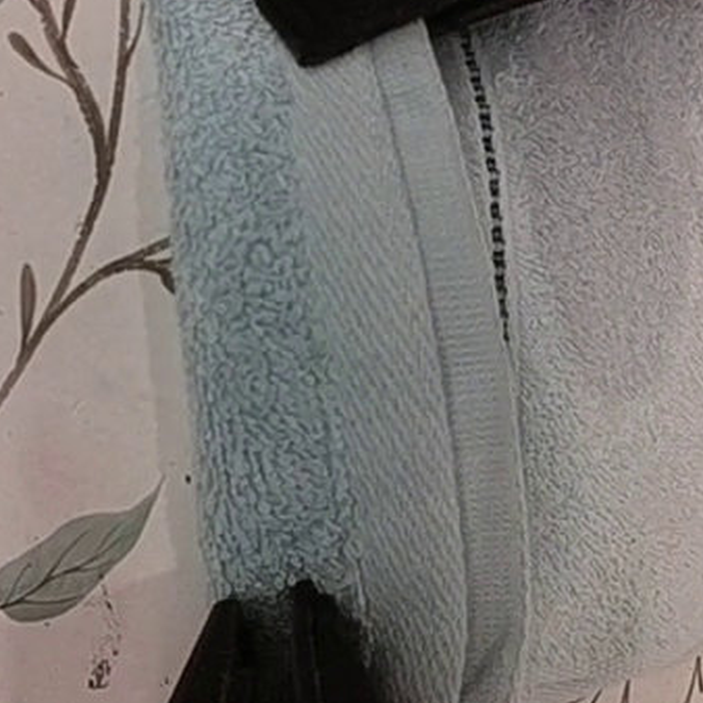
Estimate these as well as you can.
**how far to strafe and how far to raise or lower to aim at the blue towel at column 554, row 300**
right: 4.9 cm, up: 3.2 cm

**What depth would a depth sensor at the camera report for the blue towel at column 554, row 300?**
about 11.6 cm

